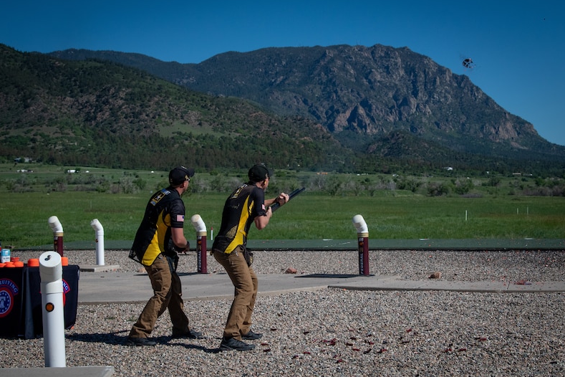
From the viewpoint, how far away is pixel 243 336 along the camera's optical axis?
8.31 metres

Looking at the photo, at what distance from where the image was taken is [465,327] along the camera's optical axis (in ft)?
29.7

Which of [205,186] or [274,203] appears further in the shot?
[205,186]

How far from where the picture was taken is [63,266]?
9.15 m

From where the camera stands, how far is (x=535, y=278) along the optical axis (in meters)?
14.2

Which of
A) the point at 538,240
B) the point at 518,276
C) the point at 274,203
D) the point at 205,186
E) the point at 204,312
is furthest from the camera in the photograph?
the point at 205,186

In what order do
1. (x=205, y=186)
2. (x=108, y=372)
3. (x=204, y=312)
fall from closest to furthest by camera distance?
(x=108, y=372), (x=204, y=312), (x=205, y=186)

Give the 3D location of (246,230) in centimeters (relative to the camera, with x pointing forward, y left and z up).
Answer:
(808, 38, -45)

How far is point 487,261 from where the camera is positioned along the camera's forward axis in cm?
1755

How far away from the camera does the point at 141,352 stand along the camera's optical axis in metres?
7.94

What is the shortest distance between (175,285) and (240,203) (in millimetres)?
1254

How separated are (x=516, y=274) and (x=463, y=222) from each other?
943 inches

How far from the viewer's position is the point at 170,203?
7951 millimetres

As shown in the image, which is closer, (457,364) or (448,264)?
(457,364)

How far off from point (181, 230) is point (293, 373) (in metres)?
1.93

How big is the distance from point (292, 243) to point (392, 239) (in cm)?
364

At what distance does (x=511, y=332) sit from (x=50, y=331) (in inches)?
200

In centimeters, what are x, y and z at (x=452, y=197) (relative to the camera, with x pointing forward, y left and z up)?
(7796, -1751, -92)

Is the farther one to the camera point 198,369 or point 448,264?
point 448,264

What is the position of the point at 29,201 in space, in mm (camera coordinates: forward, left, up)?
(58062, 19529, -1021)

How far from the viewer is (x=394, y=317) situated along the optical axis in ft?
32.0

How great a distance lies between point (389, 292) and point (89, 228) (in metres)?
25.3

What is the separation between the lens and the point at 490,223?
123ft
